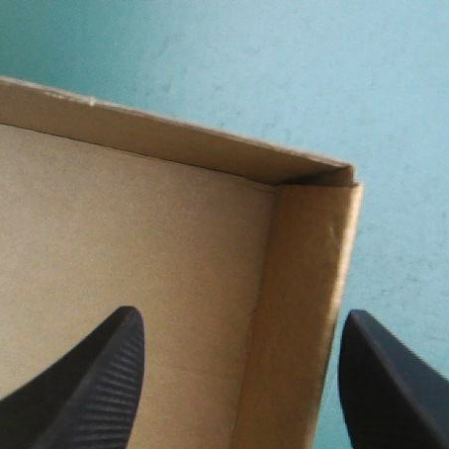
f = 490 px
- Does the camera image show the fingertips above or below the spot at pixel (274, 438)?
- In the camera image, the fingertips are above the spot at pixel (274, 438).
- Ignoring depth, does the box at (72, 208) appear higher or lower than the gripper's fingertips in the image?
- In the image, the box at (72, 208) appears higher than the gripper's fingertips.
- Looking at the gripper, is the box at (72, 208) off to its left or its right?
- Should be left.
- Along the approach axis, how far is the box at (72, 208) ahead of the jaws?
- Around 4.0 in to go.
